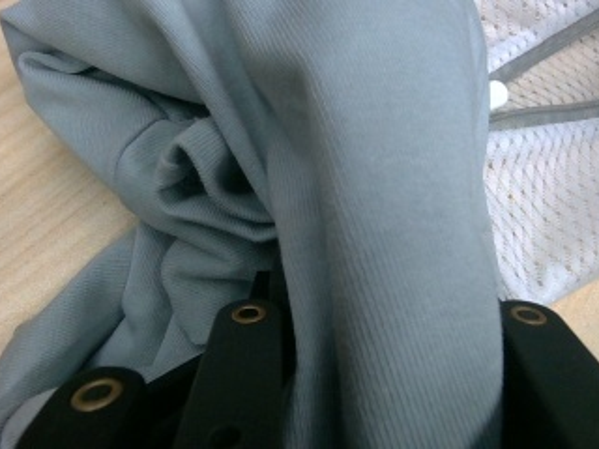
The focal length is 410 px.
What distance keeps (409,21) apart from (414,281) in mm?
46

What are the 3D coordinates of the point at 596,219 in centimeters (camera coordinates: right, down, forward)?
(11.3, -0.2, 14.7)

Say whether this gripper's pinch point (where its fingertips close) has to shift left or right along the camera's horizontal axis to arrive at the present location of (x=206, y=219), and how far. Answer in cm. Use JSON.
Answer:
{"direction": "left", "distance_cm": 3.9}

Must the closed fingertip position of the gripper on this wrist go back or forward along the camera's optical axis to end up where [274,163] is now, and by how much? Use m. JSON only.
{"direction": "back", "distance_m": 0.031}

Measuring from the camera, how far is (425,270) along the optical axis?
0.200 ft

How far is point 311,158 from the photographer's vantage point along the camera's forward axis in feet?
0.241

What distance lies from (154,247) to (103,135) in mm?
30

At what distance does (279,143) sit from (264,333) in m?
0.036

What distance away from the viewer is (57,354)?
0.309ft

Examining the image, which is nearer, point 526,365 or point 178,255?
point 526,365

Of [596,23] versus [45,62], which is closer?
[45,62]

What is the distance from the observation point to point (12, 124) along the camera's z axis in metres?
0.134

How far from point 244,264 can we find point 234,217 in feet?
0.039

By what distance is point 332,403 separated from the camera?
6.9cm

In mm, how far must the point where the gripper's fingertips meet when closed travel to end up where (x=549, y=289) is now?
77

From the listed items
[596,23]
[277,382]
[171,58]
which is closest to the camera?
[277,382]

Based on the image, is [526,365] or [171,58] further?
[171,58]

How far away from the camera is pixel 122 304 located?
0.334 ft

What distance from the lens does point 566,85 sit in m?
0.162

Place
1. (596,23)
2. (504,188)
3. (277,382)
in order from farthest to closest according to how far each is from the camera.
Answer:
(596,23) → (504,188) → (277,382)

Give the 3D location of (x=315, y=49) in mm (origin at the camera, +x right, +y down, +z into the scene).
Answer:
(3, -30, 69)

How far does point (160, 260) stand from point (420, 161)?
70mm

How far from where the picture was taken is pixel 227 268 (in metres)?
0.099

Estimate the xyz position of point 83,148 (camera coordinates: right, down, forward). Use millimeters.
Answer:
(-52, -18, 102)

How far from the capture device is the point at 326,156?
6.7 cm

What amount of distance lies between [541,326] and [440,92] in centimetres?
4.5

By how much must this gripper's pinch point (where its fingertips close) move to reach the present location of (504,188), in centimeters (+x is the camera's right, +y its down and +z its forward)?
(6.0, -2.1, 3.5)
